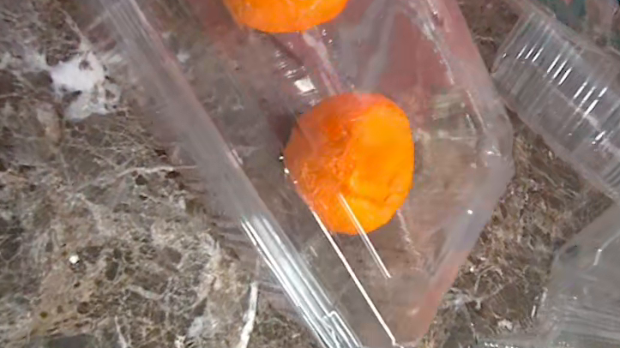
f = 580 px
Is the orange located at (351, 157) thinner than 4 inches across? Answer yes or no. yes
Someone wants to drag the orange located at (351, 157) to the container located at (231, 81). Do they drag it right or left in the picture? left
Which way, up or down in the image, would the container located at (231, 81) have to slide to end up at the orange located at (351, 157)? down
